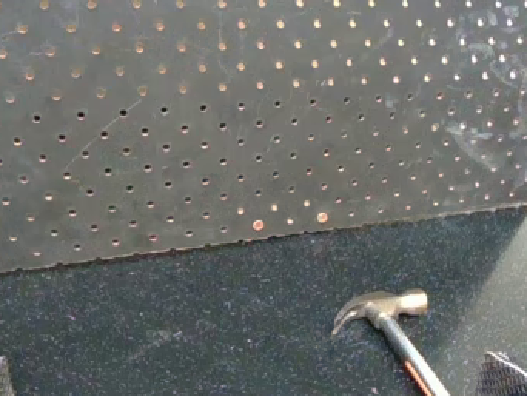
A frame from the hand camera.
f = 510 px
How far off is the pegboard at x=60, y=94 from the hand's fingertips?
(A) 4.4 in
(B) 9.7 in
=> B
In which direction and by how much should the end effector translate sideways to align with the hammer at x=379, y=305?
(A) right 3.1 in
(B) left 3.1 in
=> A
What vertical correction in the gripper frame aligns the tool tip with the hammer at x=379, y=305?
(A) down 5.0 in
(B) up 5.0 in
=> A
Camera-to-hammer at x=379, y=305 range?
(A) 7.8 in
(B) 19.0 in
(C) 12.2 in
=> C
